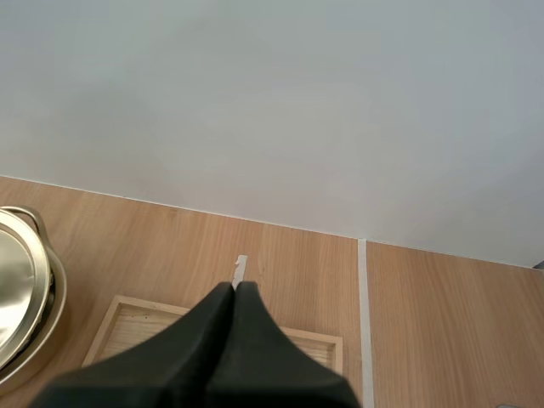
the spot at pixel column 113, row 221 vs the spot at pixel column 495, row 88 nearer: The spot at pixel column 495, row 88
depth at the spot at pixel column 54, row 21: 0.280 meters
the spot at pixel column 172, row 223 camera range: 0.460 meters
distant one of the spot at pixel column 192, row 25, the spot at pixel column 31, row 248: The spot at pixel column 31, row 248
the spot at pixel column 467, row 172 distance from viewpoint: 0.353 meters
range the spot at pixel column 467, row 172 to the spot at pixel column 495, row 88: 0.102 meters
